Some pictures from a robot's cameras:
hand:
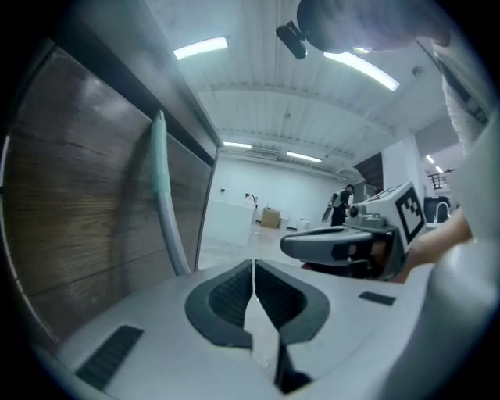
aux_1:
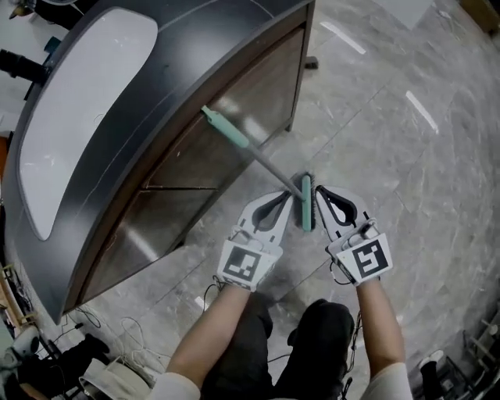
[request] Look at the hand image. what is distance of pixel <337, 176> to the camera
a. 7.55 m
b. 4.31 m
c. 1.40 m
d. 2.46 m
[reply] b
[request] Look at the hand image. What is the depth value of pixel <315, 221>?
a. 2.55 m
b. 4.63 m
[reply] b
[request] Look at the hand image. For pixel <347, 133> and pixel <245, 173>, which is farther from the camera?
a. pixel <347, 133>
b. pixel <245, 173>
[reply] b
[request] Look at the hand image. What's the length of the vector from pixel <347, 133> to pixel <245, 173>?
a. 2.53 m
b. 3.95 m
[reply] b
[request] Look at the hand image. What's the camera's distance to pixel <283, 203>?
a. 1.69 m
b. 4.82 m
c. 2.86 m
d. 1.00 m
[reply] b
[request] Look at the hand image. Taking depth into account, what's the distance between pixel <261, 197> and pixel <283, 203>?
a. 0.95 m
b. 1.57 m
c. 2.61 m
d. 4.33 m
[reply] a
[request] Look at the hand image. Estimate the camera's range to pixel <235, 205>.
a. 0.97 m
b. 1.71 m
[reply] b
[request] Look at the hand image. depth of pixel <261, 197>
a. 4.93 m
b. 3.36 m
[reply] a
